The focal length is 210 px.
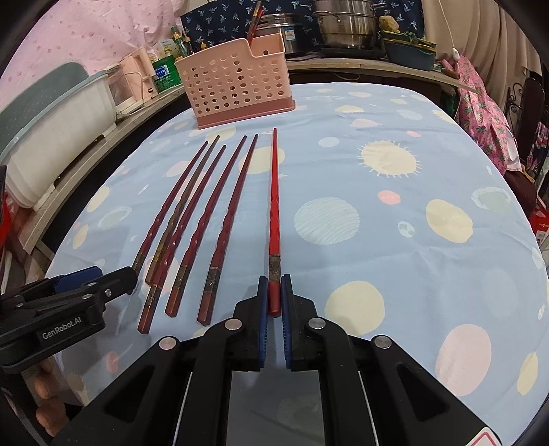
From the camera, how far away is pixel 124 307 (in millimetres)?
138

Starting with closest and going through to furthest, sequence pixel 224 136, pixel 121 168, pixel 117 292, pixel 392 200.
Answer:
1. pixel 117 292
2. pixel 392 200
3. pixel 224 136
4. pixel 121 168

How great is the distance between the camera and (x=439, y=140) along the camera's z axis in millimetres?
198

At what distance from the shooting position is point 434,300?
98 mm

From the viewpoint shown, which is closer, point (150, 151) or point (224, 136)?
point (224, 136)

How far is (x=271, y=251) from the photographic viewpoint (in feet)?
0.47

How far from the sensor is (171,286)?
0.473 feet

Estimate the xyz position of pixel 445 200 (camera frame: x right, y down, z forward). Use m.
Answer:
(0.147, -0.026, 0.141)

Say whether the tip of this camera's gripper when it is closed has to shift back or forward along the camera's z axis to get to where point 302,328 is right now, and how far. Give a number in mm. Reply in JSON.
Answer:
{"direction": "back", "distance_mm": 58}

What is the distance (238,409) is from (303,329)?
70 millimetres

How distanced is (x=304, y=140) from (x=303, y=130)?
1.12 inches

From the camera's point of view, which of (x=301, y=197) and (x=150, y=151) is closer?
(x=301, y=197)

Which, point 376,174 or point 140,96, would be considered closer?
point 376,174

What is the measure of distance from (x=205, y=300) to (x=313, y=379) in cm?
8.3

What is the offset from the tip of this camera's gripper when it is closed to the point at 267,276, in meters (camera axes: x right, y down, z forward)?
(-0.007, -0.007, 0.006)

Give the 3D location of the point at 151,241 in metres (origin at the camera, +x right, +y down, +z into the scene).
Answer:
(-0.120, 0.011, 0.179)

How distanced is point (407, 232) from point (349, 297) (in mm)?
66

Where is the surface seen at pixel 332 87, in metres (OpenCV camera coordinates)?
(0.128, -0.322, 0.389)

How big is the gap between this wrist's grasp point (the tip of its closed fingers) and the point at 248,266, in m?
0.03

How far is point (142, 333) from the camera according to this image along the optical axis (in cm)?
12.0

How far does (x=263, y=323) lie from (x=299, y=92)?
18.43 inches

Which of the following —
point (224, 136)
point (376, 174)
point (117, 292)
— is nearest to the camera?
point (117, 292)

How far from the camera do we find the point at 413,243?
126mm

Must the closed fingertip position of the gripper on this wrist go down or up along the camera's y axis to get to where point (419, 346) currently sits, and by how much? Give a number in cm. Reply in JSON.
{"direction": "down", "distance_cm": 2.8}

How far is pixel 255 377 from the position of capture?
96mm

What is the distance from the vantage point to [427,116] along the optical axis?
24.7 cm

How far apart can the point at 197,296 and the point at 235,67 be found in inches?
12.89
